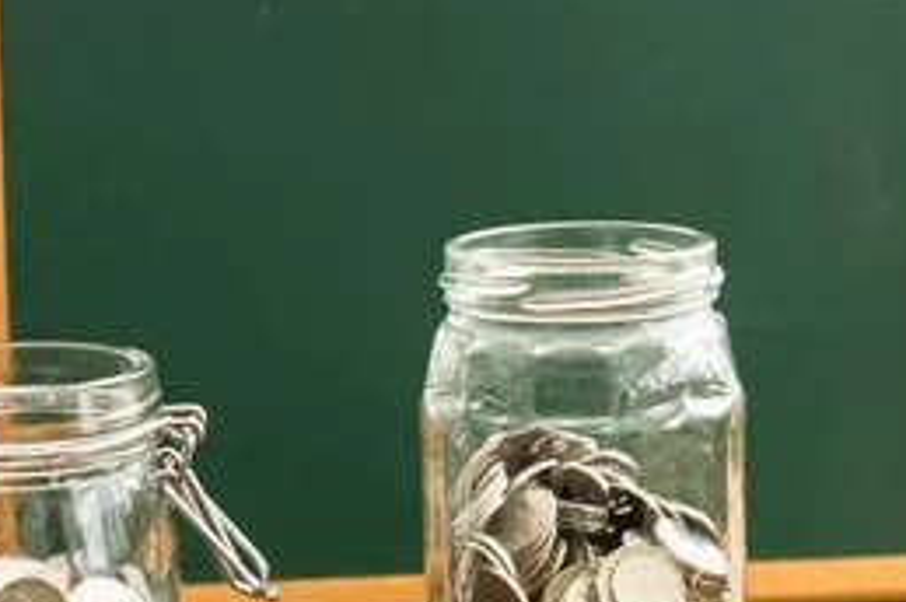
Estimate how far from the lens the metal clasp at [201, 505] is.
a) 38 centimetres b) 100 centimetres c) 61 centimetres
b)
Is the gap between the camera and the chalkboard smaller than 70 centimetres?
a) No b) Yes
a)
how far apart the metal clasp at [201, 505] and the chalkboard at [494, 82]
a) 32 centimetres b) 111 centimetres c) 17 centimetres d) 60 centimetres
c)
distance from point [449, 85] to point [827, 477]?
a) 9 centimetres b) 21 centimetres c) 14 centimetres d) 6 centimetres
c)
